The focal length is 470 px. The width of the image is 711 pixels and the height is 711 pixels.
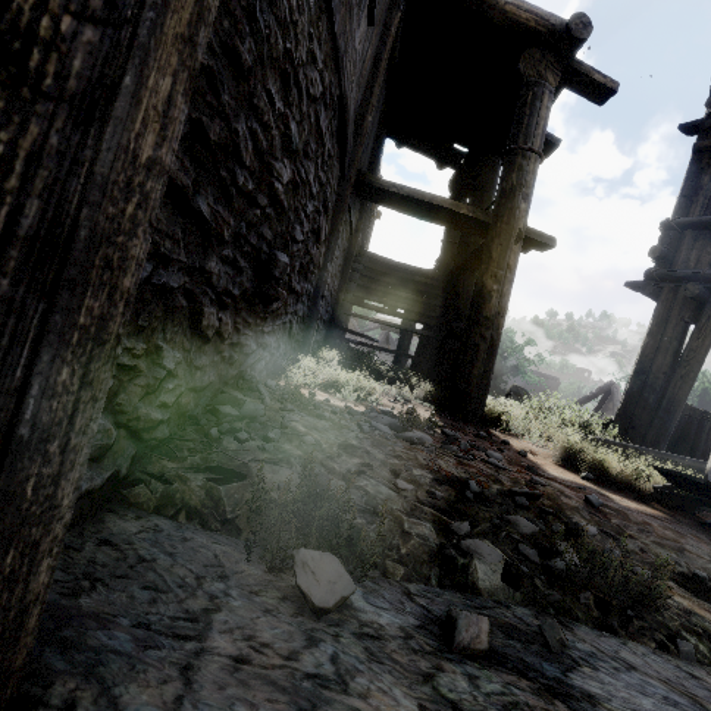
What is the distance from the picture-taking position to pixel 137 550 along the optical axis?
133cm

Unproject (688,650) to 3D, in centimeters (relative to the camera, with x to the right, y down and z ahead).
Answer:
(118, 104, 178)

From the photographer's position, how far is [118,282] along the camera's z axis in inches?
25.9

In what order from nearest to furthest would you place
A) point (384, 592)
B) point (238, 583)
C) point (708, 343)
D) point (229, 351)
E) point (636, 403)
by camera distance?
point (238, 583)
point (384, 592)
point (229, 351)
point (708, 343)
point (636, 403)

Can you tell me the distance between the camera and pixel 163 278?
1501 mm

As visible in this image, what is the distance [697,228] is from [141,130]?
895 centimetres

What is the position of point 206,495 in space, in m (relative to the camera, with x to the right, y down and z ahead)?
(-0.54, 0.50, 1.71)

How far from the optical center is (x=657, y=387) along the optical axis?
24.0 ft

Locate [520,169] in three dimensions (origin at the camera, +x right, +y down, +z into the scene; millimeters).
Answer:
(1987, -2261, 5607)

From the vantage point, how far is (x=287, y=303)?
12.6 ft

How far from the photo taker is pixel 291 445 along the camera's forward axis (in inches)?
90.6

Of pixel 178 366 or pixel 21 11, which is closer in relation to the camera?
pixel 21 11

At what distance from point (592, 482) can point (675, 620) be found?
184cm

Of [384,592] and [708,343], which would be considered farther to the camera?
[708,343]

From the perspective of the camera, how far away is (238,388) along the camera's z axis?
299cm

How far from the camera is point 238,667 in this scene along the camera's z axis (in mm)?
981

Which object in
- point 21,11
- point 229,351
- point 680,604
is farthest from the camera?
point 229,351

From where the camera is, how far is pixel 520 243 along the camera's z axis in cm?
567

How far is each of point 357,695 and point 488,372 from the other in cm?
492

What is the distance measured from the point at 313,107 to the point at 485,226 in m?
3.70

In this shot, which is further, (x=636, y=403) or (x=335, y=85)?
(x=636, y=403)

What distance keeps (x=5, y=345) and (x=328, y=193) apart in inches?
158

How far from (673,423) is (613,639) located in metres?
6.52
